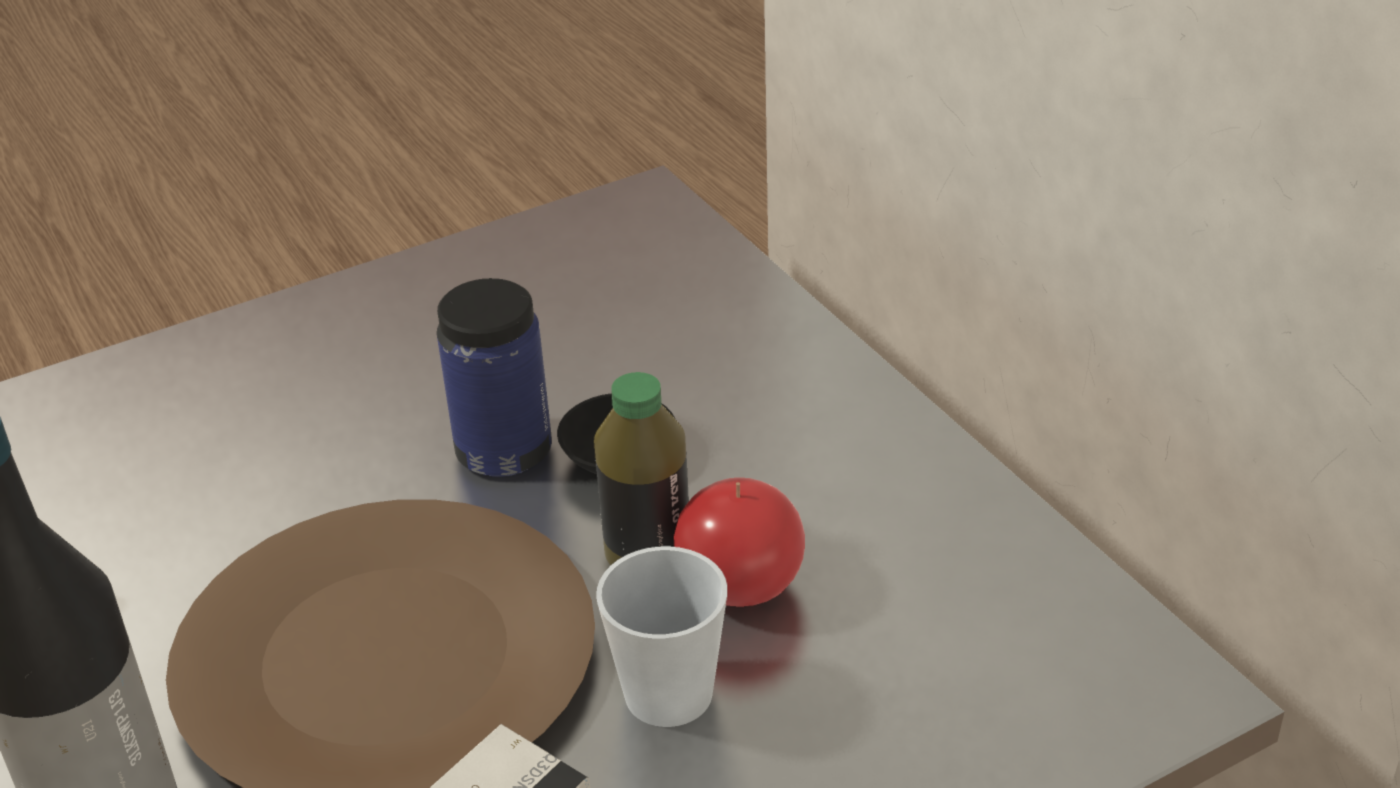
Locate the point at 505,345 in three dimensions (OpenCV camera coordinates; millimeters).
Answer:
(-126, -32, 1177)

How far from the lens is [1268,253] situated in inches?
43.20

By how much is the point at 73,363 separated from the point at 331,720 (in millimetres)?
448

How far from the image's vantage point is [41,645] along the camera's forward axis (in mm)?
859

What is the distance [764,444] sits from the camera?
49.62 inches

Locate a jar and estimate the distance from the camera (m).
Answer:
(494, 377), 1.184 m

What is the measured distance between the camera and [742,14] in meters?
3.725

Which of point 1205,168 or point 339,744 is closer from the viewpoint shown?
point 339,744

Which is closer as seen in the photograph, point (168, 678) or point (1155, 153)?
point (168, 678)

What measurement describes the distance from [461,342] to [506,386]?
0.142 ft

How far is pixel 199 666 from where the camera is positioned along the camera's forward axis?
3.588 feet

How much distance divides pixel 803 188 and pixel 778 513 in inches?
21.90

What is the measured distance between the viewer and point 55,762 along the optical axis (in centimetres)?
90.0

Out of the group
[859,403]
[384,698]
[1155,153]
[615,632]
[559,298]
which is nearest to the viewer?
[615,632]

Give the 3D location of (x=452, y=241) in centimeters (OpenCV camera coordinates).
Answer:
(-20.2, -12.5, 148.0)

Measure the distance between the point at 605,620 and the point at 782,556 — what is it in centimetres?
13.4

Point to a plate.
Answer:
[378,646]

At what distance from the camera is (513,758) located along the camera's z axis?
0.952m

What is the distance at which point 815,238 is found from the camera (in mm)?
1606
